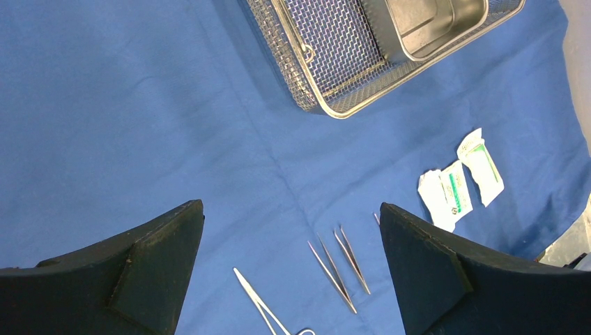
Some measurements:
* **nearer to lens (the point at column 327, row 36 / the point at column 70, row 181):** The point at column 70, row 181
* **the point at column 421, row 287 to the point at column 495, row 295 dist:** 3.9cm
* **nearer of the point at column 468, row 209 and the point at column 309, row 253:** The point at column 309, row 253
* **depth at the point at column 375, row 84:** 34.4cm
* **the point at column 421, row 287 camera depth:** 10.0cm
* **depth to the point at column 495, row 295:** 6.3cm
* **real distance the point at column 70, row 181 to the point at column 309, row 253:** 26.2cm
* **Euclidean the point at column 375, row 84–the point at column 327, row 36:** 8.0cm
